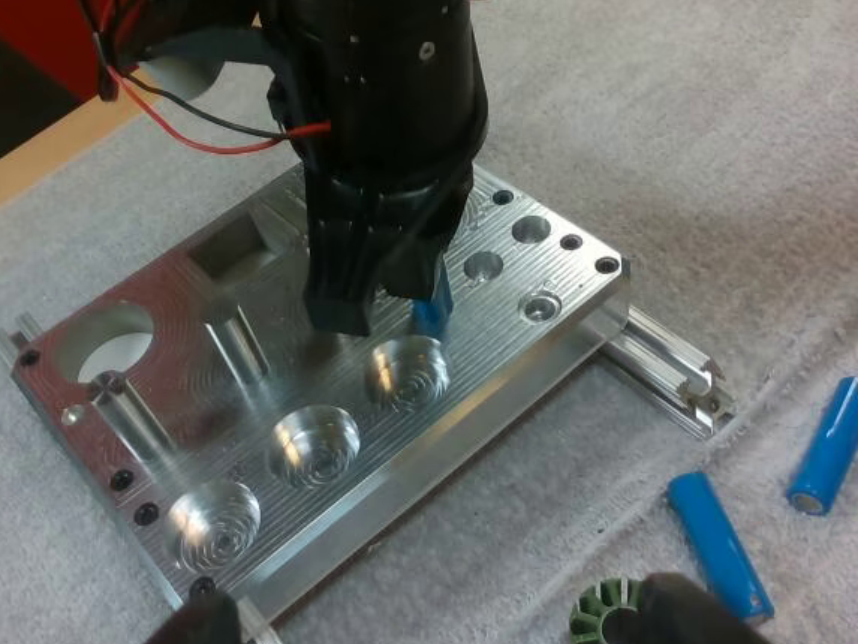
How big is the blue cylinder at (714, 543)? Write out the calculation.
True size: about 6.4 cm
Endpoints: (682, 477), (753, 620)
Size in the image = sqrt((753 - 682)^2 + (620 - 477)^2) = 160 px
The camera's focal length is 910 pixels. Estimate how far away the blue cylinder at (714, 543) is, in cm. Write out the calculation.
Distance = focal length * true size / size in the image = 910 * 6.4 / 160 = 36.4 cm
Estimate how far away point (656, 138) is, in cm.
53.6
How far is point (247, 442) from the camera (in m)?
0.390
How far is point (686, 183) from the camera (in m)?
0.511
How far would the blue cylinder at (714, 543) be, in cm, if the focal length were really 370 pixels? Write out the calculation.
Distance = focal length * true size / size in the image = 370 * 6.4 / 160 = 14.8 cm
